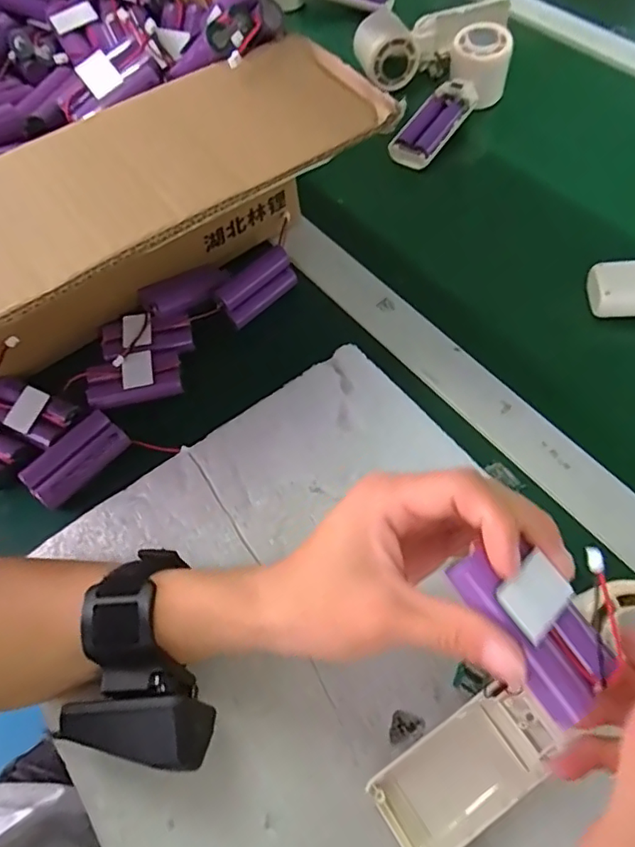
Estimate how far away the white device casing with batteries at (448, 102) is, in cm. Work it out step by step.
Edges: (504, 26), (415, 170)
Physical span ≈ 16.6 cm
Span in the image = √((504 − 415)² + (170 − 26)²) = 169 px
Focal length ≈ 570 px
Distance = focal length × physical span ÷ span in the image = 570 × 16.6 ÷ 169 = 56.0 cm
